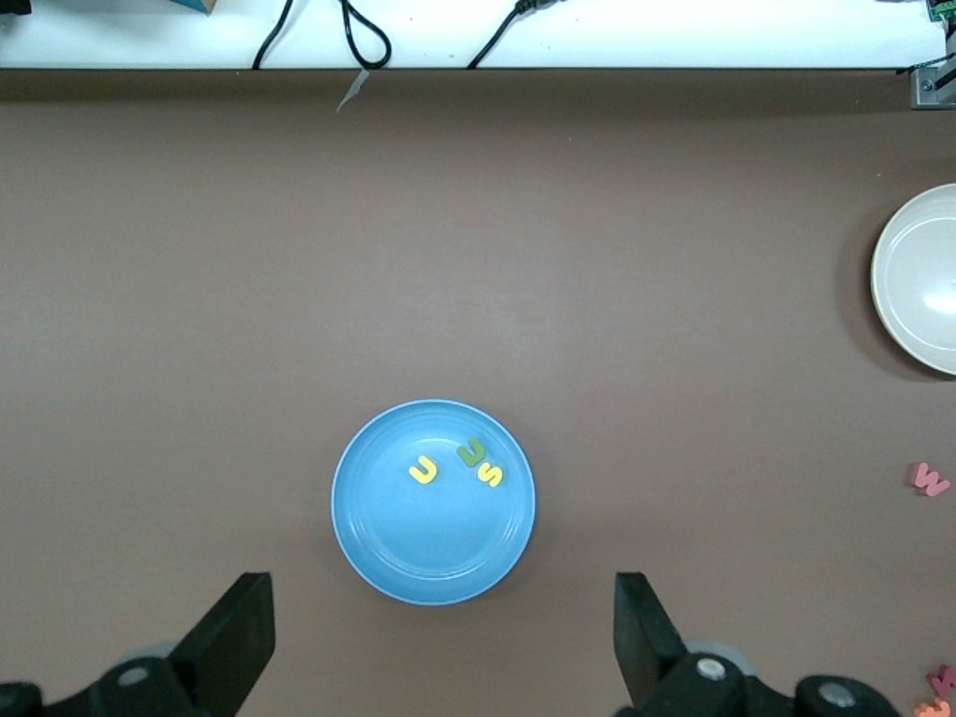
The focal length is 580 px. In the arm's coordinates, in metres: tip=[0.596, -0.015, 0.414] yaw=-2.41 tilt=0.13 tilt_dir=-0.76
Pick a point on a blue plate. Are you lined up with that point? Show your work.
Blue plate: pixel (433, 486)
Where the gripper would land: (478, 443)
Gap right in the image ≈ -0.045 m
Gap up in the image ≈ -0.041 m
Image right, in the arm's axes = (cos(yaw), sin(yaw)) = (cos(-2.41), sin(-2.41)) = (-0.744, -0.668)
Image up, in the arm's axes = (-sin(yaw), cos(yaw)) = (0.668, -0.744)
Move = gap right · image right + gap up · image up = -0.045 · (-0.744, -0.668) + (-0.041) · (0.668, -0.744) = (0.006, 0.061) m
Target = tip + move = (0.596, -0.015) + (0.006, 0.061) = (0.602, 0.046) m
Length of the move = √(0.006² + 0.061²) = 0.061 m
Lined up (within 0.02 m)? 0.061 ≥ 0.02, so no
